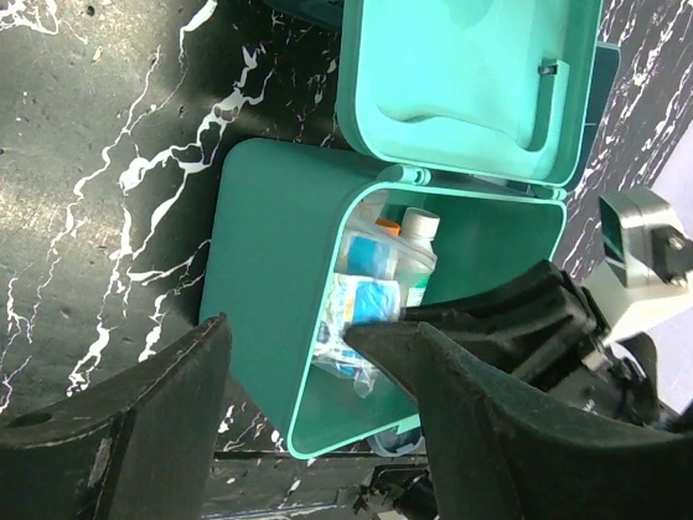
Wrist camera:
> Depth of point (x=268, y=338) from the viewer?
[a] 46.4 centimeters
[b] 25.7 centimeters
b
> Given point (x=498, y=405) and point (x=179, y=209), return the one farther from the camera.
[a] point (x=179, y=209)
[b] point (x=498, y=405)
a
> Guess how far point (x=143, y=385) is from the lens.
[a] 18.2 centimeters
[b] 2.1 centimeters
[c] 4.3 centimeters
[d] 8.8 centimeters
d
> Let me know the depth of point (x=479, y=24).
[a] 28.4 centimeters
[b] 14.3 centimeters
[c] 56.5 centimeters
a
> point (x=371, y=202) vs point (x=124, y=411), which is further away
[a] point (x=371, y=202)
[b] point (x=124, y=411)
a
